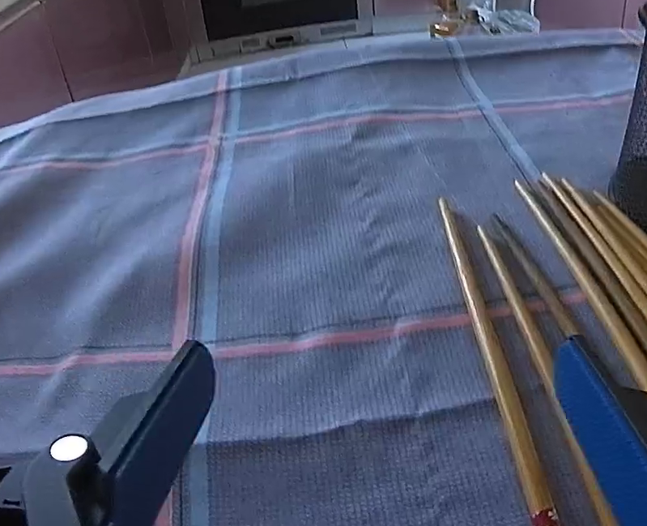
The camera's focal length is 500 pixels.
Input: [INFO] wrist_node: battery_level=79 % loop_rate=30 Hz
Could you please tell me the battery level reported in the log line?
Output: 79 %
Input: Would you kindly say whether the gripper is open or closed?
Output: The gripper is open, with its fingers spread wide apart.
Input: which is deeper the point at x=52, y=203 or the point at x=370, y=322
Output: The point at x=52, y=203
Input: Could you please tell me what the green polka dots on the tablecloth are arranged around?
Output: There are no polka dots; it has pink and blue stripes.
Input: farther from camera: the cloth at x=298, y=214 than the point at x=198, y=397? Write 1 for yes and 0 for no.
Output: 1
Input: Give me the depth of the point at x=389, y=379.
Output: 16.8 cm
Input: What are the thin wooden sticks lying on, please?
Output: The checked tablecloth.
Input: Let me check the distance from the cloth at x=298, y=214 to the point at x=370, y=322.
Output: 7.2 cm
